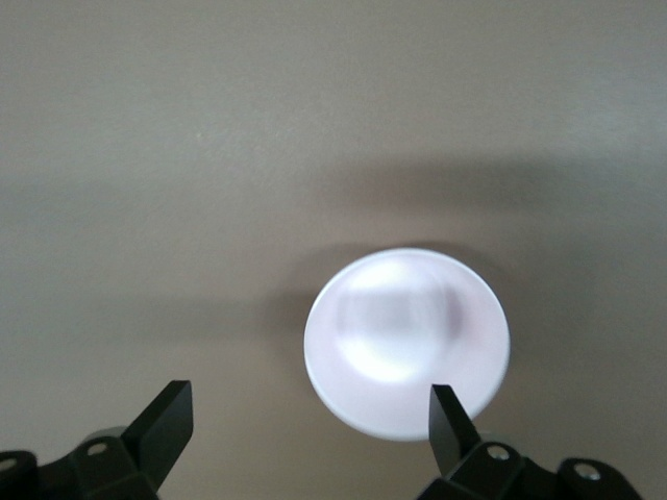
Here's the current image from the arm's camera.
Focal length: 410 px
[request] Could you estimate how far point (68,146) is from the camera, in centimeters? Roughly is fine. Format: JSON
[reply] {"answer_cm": 26}
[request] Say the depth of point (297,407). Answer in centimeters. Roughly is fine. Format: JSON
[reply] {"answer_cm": 29}
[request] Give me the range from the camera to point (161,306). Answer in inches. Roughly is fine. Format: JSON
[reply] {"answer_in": 11}
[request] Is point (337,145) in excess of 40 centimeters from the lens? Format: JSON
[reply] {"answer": false}
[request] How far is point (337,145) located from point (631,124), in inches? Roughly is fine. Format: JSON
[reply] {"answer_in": 7}
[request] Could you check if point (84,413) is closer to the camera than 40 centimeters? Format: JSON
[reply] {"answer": true}
